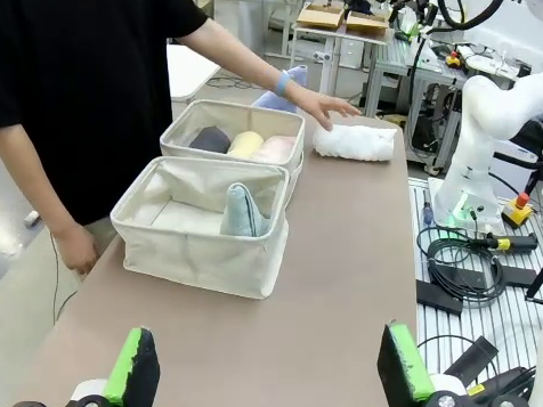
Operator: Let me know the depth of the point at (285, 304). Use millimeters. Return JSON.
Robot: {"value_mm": 686}
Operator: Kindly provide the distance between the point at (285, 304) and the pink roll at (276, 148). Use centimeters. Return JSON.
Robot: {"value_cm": 35.4}
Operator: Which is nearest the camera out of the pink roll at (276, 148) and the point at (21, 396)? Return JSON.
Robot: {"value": "point at (21, 396)"}
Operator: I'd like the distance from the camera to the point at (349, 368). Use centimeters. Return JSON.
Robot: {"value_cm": 59.6}
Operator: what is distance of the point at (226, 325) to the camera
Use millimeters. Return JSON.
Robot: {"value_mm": 644}
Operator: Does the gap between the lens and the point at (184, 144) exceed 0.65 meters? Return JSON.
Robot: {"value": true}
